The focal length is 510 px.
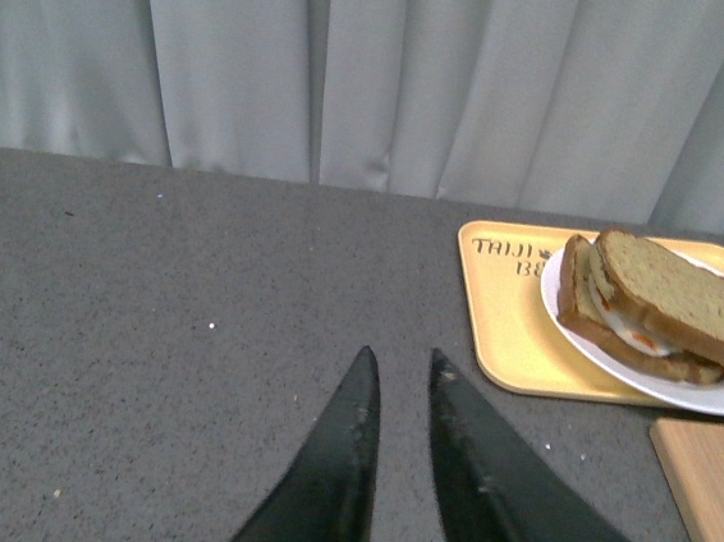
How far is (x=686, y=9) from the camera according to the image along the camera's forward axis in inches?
18.20

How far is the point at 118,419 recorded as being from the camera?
347 millimetres

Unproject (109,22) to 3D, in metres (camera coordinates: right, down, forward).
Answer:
(-0.263, -0.259, 0.520)

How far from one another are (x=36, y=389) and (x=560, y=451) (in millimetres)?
378

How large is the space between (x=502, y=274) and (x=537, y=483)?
1.521 feet

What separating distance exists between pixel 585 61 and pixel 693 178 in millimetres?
206

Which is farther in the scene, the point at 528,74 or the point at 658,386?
the point at 528,74

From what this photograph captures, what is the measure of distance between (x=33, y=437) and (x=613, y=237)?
1.496ft

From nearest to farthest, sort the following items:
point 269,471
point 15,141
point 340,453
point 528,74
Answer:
1. point 340,453
2. point 269,471
3. point 528,74
4. point 15,141

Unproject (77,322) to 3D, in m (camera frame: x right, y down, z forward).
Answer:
(-0.236, 0.043, 0.415)

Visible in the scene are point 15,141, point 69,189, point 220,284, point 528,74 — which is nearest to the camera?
point 220,284

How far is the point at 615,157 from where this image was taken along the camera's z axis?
563 mm

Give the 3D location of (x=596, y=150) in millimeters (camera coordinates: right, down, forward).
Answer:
(256, -132, 559)

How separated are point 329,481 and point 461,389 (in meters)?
0.03

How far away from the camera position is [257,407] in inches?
14.40

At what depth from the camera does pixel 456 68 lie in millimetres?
523

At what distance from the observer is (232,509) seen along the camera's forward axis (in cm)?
30.6

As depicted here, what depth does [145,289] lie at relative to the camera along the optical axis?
453 millimetres

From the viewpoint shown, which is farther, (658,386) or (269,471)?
(658,386)

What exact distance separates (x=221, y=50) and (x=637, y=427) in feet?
1.69

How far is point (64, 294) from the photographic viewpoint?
43.9cm

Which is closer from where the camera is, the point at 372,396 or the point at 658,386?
the point at 372,396

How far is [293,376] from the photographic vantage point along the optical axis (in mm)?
391
